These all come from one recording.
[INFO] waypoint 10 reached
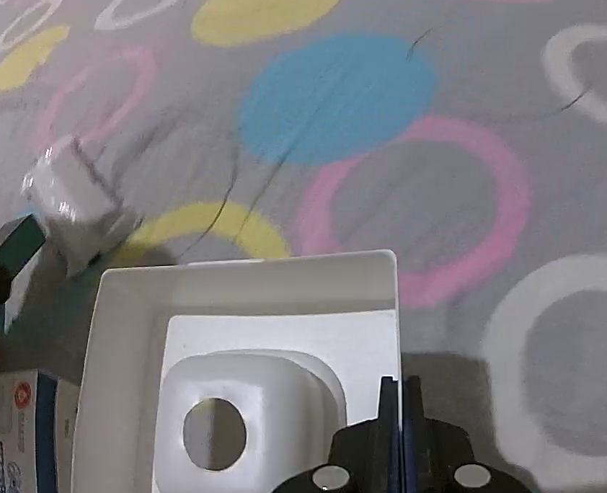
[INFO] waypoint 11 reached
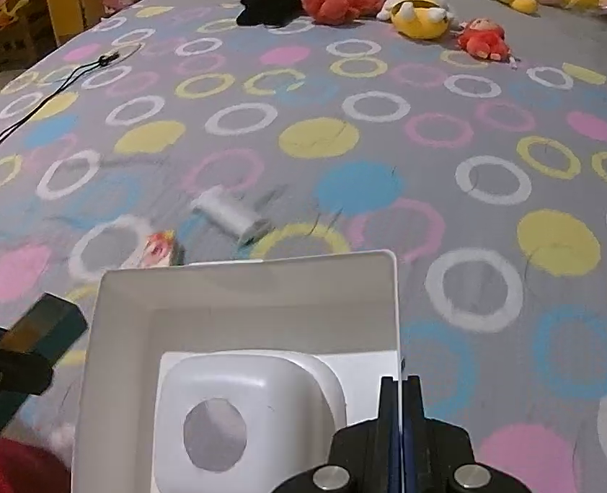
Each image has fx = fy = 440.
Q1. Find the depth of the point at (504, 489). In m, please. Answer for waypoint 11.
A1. 0.064

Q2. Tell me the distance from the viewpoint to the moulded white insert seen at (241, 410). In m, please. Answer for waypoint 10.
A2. 0.116

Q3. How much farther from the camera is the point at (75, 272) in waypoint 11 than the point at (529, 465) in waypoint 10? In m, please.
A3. 0.336

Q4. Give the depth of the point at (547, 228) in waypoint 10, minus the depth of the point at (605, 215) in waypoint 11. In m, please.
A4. -0.315

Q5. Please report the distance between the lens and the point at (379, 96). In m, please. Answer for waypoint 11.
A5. 0.708

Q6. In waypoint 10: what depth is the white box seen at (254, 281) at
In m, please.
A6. 0.146

